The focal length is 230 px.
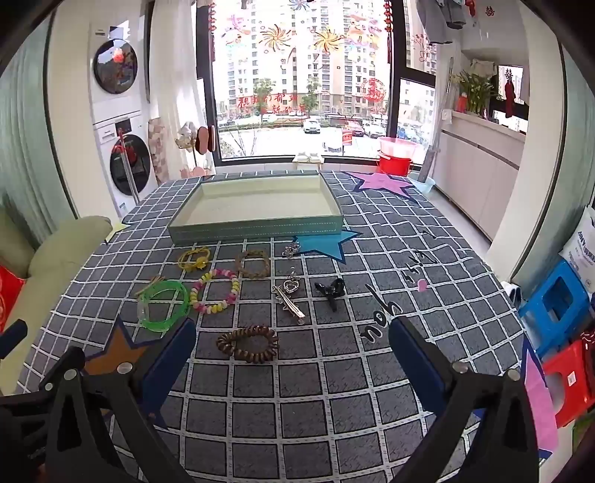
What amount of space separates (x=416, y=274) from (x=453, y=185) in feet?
6.265

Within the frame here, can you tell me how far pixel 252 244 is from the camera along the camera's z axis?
0.354m

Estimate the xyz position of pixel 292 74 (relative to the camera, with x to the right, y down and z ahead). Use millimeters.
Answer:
(14, -1643, 1619)

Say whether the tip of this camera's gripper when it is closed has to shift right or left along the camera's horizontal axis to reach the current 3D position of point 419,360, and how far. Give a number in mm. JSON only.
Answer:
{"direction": "right", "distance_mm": 49}

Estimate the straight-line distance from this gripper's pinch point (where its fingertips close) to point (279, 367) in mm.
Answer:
101

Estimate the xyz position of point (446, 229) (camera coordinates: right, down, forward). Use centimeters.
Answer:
(31.8, -5.0, 38.9)

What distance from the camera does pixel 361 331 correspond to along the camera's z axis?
22.7 cm

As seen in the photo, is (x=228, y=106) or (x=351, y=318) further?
(x=228, y=106)

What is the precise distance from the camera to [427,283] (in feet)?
0.903

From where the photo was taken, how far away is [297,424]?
6.05 inches

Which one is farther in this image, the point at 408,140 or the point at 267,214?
the point at 408,140

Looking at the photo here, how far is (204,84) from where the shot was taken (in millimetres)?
1606

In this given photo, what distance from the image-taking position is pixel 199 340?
22.1 centimetres

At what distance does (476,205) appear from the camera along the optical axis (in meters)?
1.314

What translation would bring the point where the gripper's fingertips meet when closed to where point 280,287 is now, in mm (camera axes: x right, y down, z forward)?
(-14, 5, 149)

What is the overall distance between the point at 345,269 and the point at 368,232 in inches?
4.35

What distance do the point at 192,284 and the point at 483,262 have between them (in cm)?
47.4

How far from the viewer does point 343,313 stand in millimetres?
249

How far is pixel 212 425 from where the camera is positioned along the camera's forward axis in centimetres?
14.9

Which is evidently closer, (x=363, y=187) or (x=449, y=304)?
(x=449, y=304)

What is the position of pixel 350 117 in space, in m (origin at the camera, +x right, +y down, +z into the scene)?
(0.563, -1.308, 1.860)

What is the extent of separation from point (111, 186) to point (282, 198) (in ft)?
4.834

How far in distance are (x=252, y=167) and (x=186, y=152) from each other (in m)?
0.680

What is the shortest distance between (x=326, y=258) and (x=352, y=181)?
1.095 ft

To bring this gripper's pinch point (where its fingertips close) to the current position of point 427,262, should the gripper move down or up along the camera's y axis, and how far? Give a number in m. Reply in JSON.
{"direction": "up", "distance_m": 0.023}

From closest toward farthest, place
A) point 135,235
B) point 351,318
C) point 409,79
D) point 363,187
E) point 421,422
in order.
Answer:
point 421,422
point 351,318
point 135,235
point 363,187
point 409,79

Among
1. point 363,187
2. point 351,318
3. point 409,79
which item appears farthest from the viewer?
point 409,79
